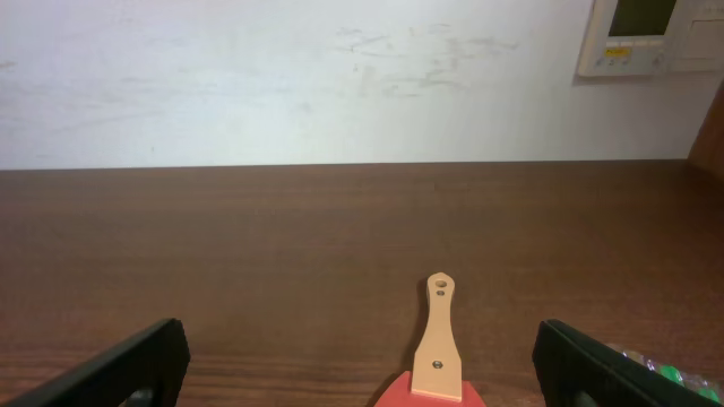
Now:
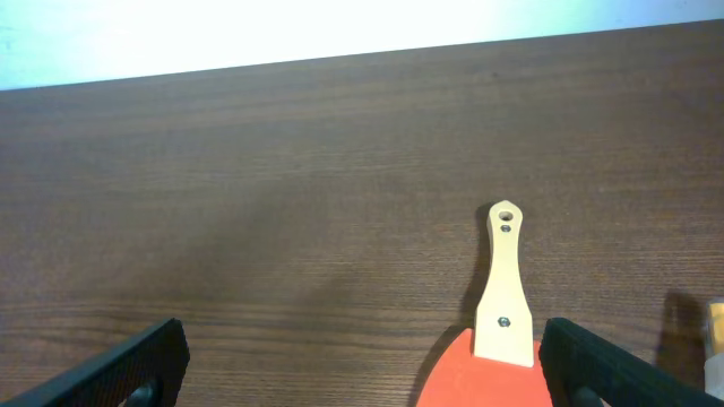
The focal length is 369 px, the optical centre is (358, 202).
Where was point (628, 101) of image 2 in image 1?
[538, 209]
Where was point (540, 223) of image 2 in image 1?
[470, 293]
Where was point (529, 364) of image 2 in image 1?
[459, 398]
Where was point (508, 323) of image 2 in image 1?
[441, 366]
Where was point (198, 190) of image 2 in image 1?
[170, 258]
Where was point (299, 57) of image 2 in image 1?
[275, 162]
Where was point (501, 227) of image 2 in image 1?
[437, 292]
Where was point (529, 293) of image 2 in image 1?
[460, 347]
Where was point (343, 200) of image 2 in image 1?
[303, 272]
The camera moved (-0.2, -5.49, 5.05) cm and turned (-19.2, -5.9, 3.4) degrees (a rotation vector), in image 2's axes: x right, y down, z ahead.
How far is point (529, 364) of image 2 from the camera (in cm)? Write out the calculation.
Same point in image 1: (459, 398)
Lens distortion: small
Corrected for the turn = (459, 398) rotated by (19.2, 5.9, -3.4) degrees = (495, 256)
Disparity in y = 256 - 364 = -108 px
Pixels from centre = 256 - 202 = 54 px
Depth = (focal length * move down - pixels from centre * move ahead) / disparity = (369 * (-5.49) - 54 * 5.05) / (-108) = (-2025.81 - 272.7) / (-108) = -2298.51 / (-108) = 21.3 cm
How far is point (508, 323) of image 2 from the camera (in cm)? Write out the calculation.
Same point in image 1: (441, 366)
Lens distortion: small
Corrected for the turn = (441, 366) rotated by (19.2, 5.9, -3.4) degrees = (479, 229)
Disparity in y = 229 - 323 = -94 px
Pixels from centre = 229 - 202 = 27 px
Depth = (focal length * move down - pixels from centre * move ahead) / disparity = (369 * (-5.49) - 27 * 5.05) / (-94) = (-2025.81 - 136.35) / (-94) = -2162.16 / (-94) = 23.0 cm
